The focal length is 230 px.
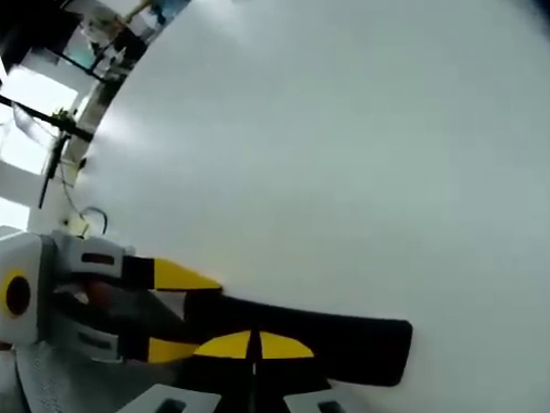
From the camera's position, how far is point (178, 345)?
12.2 cm

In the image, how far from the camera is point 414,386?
0.265ft

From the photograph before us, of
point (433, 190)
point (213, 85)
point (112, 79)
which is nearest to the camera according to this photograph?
point (433, 190)

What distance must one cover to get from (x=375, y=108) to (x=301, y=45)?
12.4cm

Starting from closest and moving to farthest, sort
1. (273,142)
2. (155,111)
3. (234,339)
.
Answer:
(234,339) → (273,142) → (155,111)

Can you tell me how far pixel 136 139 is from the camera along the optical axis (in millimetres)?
321

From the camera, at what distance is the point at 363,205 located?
13.1cm

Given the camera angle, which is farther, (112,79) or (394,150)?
(112,79)

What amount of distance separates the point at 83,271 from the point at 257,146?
0.163 m

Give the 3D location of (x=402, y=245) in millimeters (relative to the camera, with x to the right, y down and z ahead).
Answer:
(72, 20, 113)

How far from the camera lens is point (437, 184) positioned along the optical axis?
0.112 meters

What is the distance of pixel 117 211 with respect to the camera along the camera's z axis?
27.8cm

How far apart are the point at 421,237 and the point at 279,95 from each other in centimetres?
16.1

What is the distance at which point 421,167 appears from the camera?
0.120 metres

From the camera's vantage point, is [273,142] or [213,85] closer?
[273,142]

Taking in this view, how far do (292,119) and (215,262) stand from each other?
0.421ft

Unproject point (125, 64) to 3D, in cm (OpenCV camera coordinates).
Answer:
(-133.0, -136.9, 150.8)

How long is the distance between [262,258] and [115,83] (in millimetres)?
2200

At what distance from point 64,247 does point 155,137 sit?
0.710 feet

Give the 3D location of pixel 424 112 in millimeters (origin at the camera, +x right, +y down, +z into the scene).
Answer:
(105, -66, 126)

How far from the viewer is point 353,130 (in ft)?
0.486

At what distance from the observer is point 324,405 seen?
0.155ft

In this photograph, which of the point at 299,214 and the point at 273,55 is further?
the point at 273,55
